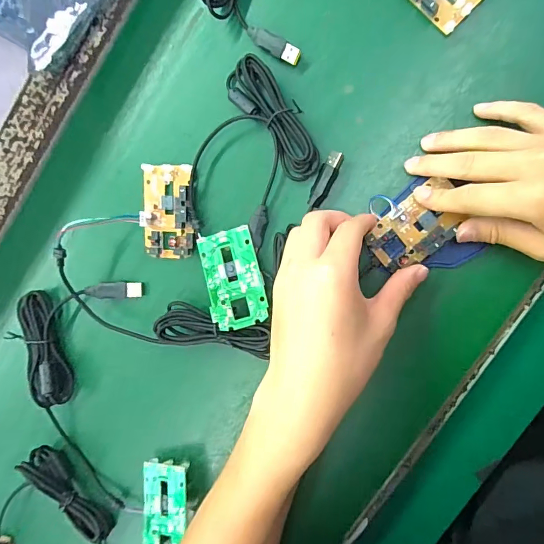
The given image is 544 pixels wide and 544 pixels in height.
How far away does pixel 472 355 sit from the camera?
29.6 cm

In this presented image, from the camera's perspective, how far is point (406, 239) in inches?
11.27

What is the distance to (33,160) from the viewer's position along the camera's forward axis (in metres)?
0.378

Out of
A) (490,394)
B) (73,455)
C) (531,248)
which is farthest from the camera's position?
(73,455)

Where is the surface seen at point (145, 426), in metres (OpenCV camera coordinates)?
(-0.115, 0.144, 0.410)

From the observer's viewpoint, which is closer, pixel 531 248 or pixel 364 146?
pixel 531 248

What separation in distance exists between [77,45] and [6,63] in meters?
0.080

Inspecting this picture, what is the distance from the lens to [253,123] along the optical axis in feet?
1.048

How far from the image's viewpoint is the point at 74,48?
0.351m

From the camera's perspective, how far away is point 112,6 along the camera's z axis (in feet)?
1.120

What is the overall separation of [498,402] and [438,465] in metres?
0.072

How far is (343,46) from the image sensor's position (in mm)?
292

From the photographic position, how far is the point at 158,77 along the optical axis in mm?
338

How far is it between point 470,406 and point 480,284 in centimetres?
9.8

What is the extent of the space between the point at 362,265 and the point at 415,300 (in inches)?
2.03

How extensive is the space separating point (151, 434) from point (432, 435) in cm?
26.1

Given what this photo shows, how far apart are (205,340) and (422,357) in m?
0.181

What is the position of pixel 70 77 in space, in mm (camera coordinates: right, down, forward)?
(-174, -174, 360)

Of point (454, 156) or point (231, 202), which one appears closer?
point (454, 156)

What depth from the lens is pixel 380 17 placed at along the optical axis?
0.280 m

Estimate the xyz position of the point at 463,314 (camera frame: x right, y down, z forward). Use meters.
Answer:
(0.154, 0.033, 0.294)

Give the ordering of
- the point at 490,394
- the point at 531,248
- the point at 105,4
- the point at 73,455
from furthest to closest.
the point at 73,455, the point at 105,4, the point at 490,394, the point at 531,248
